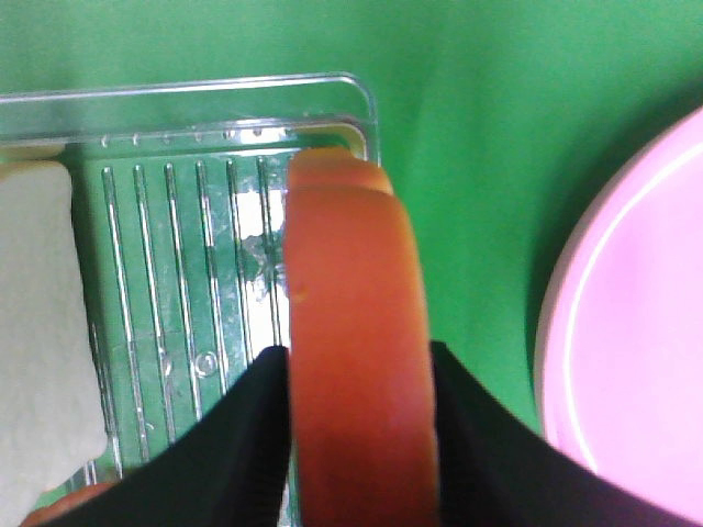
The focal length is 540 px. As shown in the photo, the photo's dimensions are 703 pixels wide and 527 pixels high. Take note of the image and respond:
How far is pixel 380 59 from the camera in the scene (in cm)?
19.2

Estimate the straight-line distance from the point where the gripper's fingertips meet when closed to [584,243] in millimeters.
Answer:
99

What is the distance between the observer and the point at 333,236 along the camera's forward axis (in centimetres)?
7.2

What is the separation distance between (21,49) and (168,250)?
84mm

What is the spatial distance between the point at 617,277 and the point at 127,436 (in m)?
0.189

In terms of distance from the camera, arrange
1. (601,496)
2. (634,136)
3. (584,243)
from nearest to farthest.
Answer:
(601,496) < (584,243) < (634,136)

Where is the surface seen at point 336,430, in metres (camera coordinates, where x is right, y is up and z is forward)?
(-0.002, -0.024, 0.067)

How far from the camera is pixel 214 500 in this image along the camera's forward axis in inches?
2.97

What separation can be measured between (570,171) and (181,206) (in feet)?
0.465

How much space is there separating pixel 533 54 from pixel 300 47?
82mm

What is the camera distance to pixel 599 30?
19.2cm

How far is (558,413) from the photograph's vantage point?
188 millimetres

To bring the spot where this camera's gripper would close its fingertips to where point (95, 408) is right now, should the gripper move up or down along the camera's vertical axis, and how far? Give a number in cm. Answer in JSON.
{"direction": "down", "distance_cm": 2.9}

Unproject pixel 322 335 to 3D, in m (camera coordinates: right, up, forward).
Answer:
(-0.003, -0.012, 0.067)

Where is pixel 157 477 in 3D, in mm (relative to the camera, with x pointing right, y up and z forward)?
(-25, -31, 71)

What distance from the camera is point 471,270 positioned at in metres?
0.203

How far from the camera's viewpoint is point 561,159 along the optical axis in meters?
0.198

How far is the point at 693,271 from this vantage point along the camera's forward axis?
19.2 cm

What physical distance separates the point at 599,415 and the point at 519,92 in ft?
0.392

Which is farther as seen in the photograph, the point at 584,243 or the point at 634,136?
the point at 634,136

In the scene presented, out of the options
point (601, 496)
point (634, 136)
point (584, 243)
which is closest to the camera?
point (601, 496)

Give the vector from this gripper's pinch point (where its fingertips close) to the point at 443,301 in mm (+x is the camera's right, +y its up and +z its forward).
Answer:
(35, 8, 84)

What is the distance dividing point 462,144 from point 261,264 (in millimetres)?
85

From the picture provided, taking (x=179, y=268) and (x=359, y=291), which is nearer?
(x=359, y=291)

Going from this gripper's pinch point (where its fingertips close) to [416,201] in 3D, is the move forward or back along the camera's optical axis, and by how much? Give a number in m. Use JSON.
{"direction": "forward", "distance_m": 0.078}

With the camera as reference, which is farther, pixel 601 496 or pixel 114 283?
pixel 114 283

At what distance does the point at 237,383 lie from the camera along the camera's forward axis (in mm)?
100
